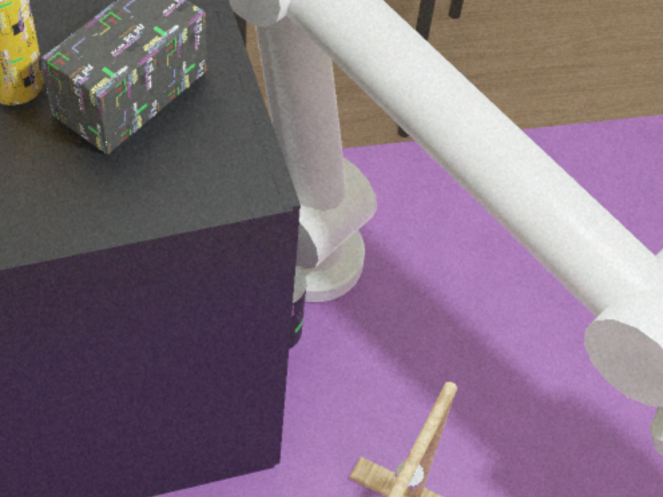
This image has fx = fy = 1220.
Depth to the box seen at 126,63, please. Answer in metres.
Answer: 1.02
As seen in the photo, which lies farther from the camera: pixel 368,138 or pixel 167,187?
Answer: pixel 368,138
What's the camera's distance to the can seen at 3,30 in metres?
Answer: 1.00
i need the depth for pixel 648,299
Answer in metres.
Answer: 1.10
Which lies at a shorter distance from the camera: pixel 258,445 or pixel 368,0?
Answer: pixel 368,0
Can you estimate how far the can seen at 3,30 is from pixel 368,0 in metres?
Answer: 0.38
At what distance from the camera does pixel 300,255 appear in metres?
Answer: 1.53
